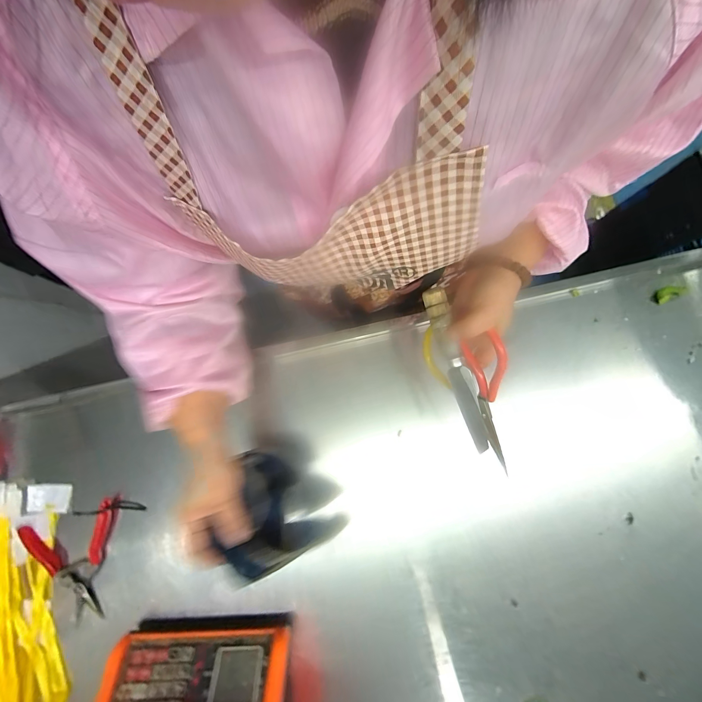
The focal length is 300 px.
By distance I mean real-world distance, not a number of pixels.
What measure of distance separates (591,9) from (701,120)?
211 millimetres

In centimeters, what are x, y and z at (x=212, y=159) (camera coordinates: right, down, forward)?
(-8.7, -12.0, 19.0)

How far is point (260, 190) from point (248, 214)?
2.3 cm

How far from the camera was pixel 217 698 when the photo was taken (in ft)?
1.228

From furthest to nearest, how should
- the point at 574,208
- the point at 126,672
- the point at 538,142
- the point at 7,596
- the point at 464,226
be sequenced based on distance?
the point at 7,596 → the point at 126,672 → the point at 574,208 → the point at 464,226 → the point at 538,142

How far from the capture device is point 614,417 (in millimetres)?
495

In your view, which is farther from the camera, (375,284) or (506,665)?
(506,665)

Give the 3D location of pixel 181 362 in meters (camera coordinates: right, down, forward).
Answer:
(-0.187, 0.013, 0.332)

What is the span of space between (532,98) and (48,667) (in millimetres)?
820

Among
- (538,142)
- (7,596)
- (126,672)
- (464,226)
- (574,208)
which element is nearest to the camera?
(538,142)

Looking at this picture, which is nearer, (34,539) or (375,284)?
(375,284)

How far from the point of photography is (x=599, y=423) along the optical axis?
19.53 inches

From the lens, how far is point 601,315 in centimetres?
53.3

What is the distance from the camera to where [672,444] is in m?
0.481

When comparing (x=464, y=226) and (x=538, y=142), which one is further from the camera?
(x=464, y=226)

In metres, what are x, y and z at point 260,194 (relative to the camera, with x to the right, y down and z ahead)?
(-0.063, -0.108, 0.209)

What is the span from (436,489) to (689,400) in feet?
1.469

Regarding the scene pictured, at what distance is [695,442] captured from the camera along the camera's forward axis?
491 millimetres

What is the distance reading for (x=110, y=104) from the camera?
0.164 m

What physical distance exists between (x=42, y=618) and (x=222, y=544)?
1.196ft

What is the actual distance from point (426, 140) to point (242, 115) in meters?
0.102

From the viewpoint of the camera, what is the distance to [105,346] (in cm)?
97.2

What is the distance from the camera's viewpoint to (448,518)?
19.41 inches
